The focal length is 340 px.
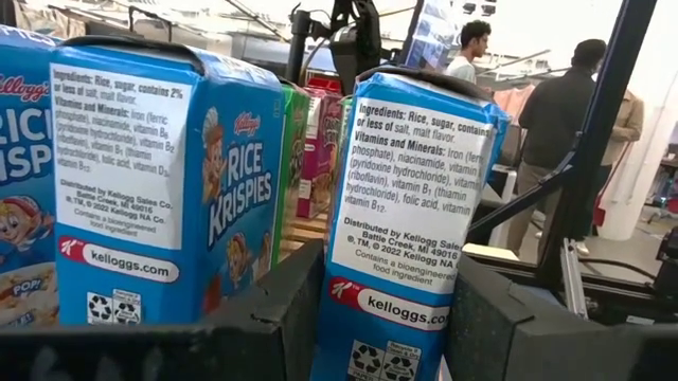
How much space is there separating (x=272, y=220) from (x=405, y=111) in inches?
3.82

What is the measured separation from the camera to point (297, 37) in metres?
1.11

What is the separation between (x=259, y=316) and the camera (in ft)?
0.20

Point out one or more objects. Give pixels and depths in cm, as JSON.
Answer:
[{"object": "blue box", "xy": [412, 229], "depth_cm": 7.9}]

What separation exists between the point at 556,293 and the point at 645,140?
423.5cm

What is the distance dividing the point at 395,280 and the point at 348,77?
0.52 meters

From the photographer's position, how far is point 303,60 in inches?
45.73

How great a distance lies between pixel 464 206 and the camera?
0.08m

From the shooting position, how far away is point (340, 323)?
8.6 centimetres

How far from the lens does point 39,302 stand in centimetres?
13.0

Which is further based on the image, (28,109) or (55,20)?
(55,20)

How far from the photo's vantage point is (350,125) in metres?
0.08

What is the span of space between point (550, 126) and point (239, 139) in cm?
281.9

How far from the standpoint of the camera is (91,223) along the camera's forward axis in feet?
0.29

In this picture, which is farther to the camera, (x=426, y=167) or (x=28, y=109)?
(x=28, y=109)

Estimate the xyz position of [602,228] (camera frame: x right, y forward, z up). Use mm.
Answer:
(3014, 3932, -397)

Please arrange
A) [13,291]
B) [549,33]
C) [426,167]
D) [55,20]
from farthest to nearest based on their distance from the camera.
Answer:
[55,20]
[549,33]
[13,291]
[426,167]

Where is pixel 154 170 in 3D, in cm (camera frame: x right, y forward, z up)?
(-4.5, 8.2, 0.6)
